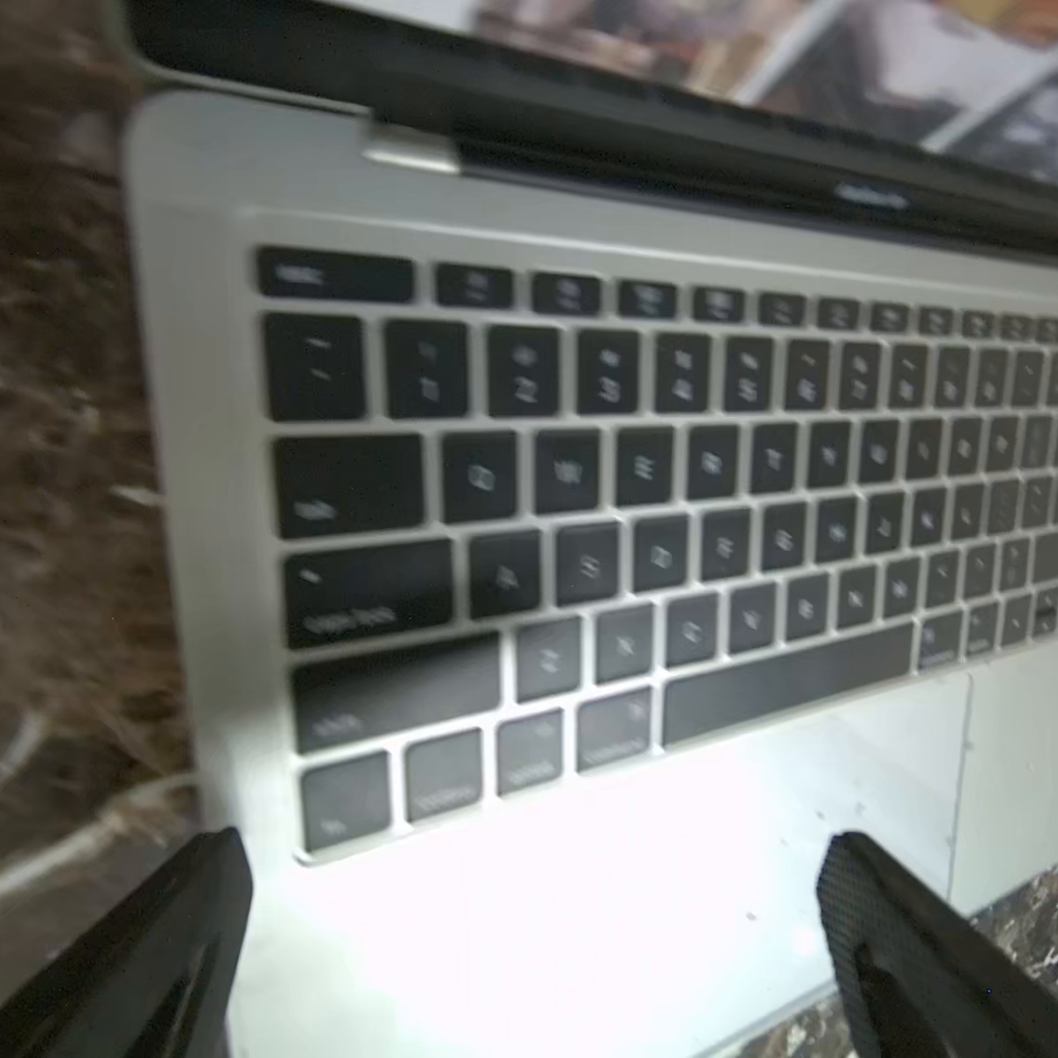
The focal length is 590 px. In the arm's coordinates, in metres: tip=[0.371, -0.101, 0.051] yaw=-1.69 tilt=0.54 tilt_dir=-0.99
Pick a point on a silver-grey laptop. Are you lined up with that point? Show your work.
Silver-grey laptop: at (646, 394)
Spot straight below the gripper: (470, 770)
Offset right in the picture ≈ 0.040 m
Offset up in the picture ≈ 0.072 m
Picture right, in the arm's axes = (cos(yaw), sin(yaw)) = (cos(-1.69), sin(-1.69)) = (-0.119, -0.993)
Picture up, in the arm's axes = (-sin(yaw), cos(yaw)) = (0.993, -0.119)
Move = offset right × picture right + offset up × picture up = 0.040 × (-0.119, -0.993) + 0.072 × (0.993, -0.119) = (0.067, -0.048) m
New position = tip + move = (0.371, -0.101) + (0.067, -0.048) = (0.438, -0.149) m
Length of the move = √(0.067² + (-0.048)²) = 0.082 m
Lined up (within 0.02 m)? 0.082 ≥ 0.02, so no
